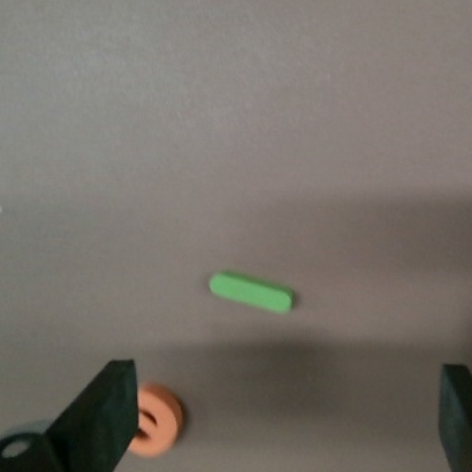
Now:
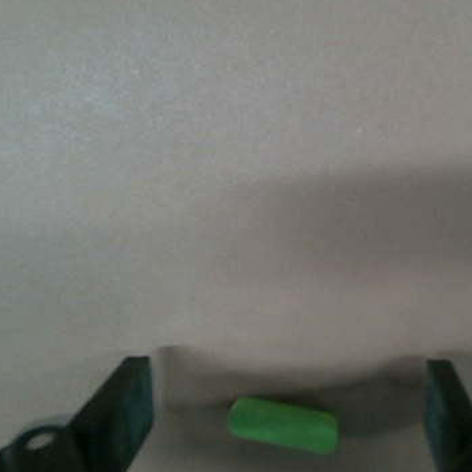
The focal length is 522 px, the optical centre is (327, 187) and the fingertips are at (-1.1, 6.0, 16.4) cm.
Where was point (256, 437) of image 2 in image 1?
[230, 297]
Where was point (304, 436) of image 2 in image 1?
[266, 298]
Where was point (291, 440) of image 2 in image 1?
[256, 300]
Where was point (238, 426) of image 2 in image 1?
[218, 288]
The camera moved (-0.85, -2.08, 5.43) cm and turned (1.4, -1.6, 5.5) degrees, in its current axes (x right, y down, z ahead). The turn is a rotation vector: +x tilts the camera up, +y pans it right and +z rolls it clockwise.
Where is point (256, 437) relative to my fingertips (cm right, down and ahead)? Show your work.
Same point in image 1: (230, 297)
Lens distortion: small
Without the rotation = (230, 297) rotated by (-1.4, 1.6, -5.5) degrees = (256, 318)
Shift in y = 318 − 437 = -119 px
Pixels from centre = 318 − 187 = 131 px
Depth = (focal length × move down − pixels from centre × move ahead) / shift = (522 × (-2.08) − 131 × 5.43) / (-119) = (-1085.76 − 711.33) / (-119) = -1797.09 / (-119) = 15.1 cm
Right of the camera = (x − centre x) × depth / focal length = (256 − 327) × 15.1 / 522 = -2.1 cm
Down from the camera = (y − centre y) × depth / focal length = (437 − 187) × 15.1 / 522 = 7.2 cm
Offset = (right, down, depth) − fingertips = (-2.1, 7.2, 15.1) − (-1.1, 6.0, 16.4) = (-1.0, 1.2, -1.3) cm
Is that point where the fingertips would close? maybe
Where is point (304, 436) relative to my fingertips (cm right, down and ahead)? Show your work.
Same point in image 1: (266, 298)
Lens distortion: small
Without the rotation = (266, 298) rotated by (-1.4, 1.6, -5.5) degrees = (292, 316)
Shift in y = 316 − 436 = -120 px
Pixels from centre = 316 − 187 = 129 px
Depth = (focal length × move down − pixels from centre × move ahead) / shift = (522 × (-2.08) − 129 × 5.43) / (-120) = (-1085.76 − 700.47) / (-120) = -1786.23 / (-120) = 14.9 cm
Right of the camera = (x − centre x) × depth / focal length = (304 − 327) × 14.9 / 522 = -0.7 cm
Down from the camera = (y − centre y) × depth / focal length = (436 − 187) × 14.9 / 522 = 7.1 cm
Offset = (right, down, depth) − fingertips = (-0.7, 7.1, 14.9) − (-1.1, 6.0, 16.4) = (0.4, 1.1, -1.5) cm
Is that point where the fingertips would close? maybe
